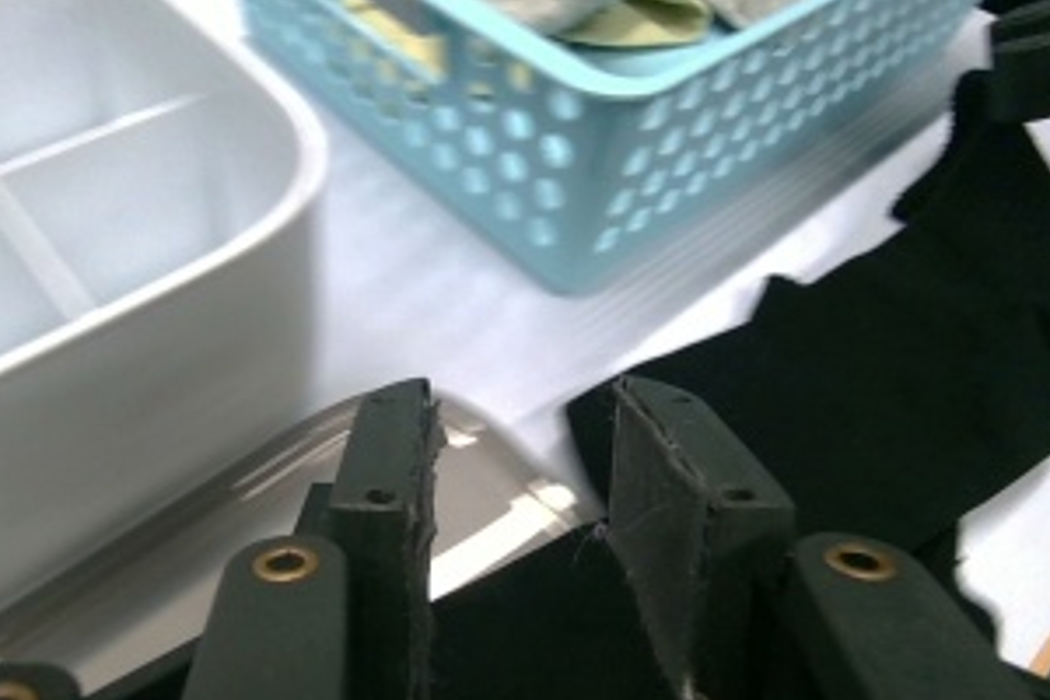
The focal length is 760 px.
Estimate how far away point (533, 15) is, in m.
0.288
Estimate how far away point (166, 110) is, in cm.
20.1
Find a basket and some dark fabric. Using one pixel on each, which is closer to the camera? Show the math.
Basket: at (575, 145), depth ~ 20.1 cm
Dark fabric: at (890, 383), depth ~ 23.1 cm
Depths: 20.1 < 23.1
Answer: basket
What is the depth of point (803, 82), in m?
0.256
